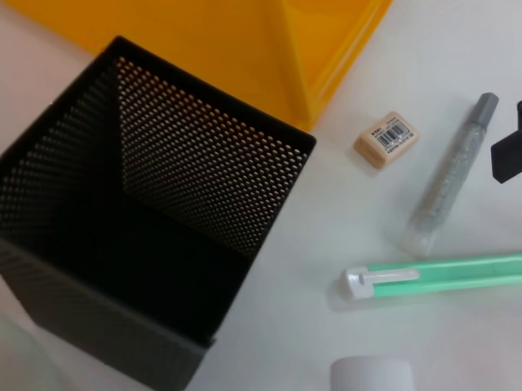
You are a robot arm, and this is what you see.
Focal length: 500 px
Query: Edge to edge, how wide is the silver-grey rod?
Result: It measures about 0.6 inches.
